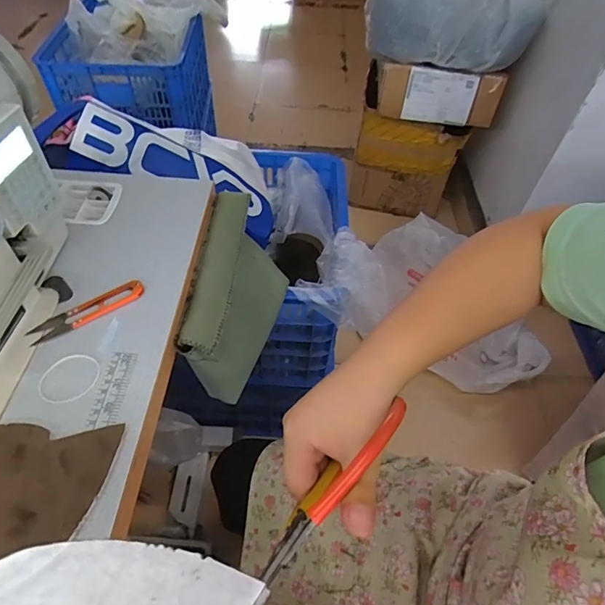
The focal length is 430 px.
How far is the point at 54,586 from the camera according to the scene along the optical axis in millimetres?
204

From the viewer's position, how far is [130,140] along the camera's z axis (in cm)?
67.0

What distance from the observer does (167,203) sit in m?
0.588

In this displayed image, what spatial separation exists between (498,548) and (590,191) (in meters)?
1.260

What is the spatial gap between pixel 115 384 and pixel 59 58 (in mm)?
1321

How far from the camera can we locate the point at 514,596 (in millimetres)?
260

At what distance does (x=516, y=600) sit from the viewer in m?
0.258

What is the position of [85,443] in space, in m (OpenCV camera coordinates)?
(-0.182, 0.118, 0.357)

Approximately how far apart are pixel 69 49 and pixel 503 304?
5.087ft

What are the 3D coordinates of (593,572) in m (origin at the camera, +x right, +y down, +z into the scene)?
(0.154, 0.142, 0.225)

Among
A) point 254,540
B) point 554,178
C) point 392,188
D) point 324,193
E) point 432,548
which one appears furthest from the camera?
point 392,188

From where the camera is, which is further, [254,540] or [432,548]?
[254,540]

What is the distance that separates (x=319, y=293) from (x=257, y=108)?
1871 millimetres

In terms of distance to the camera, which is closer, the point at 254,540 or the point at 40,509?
the point at 40,509

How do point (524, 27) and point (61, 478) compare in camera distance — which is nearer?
point (61, 478)

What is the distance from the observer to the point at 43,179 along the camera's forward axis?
42.1 cm

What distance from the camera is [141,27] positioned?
131.0cm

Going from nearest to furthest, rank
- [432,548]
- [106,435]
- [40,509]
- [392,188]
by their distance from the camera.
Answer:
[40,509], [106,435], [432,548], [392,188]

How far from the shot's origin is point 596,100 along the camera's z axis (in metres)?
1.033

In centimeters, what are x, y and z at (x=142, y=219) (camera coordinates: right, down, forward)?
(-21.0, -10.9, 55.9)

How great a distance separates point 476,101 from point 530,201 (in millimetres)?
397

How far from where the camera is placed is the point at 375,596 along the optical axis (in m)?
0.451

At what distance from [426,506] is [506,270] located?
301mm
